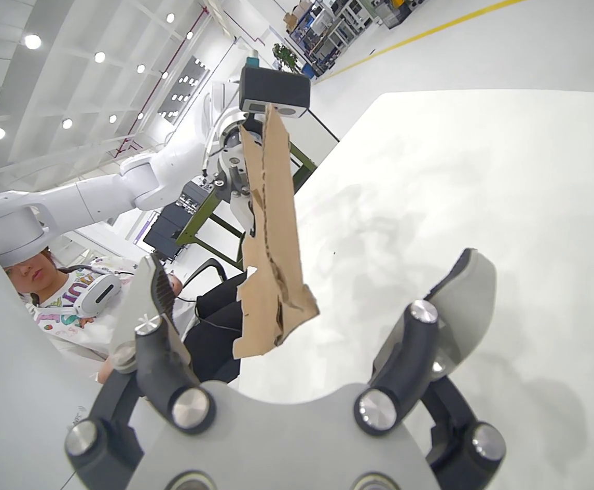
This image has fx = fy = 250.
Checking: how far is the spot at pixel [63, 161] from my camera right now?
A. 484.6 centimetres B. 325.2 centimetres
A
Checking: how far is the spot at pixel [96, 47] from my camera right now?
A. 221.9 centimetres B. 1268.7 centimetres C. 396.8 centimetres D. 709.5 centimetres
C
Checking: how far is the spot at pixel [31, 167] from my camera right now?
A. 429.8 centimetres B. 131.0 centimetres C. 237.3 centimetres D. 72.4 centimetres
A
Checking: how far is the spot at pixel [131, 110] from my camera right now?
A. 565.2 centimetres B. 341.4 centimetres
A
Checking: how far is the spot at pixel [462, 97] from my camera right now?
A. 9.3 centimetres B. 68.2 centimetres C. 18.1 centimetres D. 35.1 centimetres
D
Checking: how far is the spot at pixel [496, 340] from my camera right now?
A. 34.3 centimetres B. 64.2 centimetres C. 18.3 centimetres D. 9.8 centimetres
C
